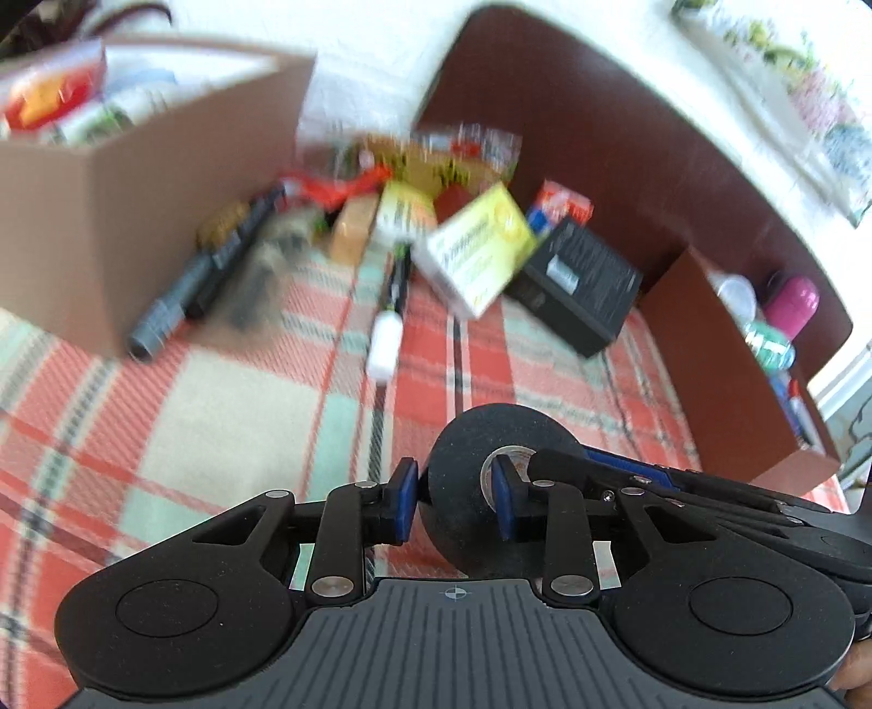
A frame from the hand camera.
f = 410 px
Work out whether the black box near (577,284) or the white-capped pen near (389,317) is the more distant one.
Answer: the black box
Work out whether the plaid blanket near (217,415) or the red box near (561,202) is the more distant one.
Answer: the red box
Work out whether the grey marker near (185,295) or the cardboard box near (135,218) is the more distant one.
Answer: the grey marker
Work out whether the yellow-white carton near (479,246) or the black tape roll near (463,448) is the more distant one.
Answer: the yellow-white carton
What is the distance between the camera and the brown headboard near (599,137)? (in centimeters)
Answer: 35.8 centimeters
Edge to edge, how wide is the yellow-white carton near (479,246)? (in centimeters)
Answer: 6.9 centimeters
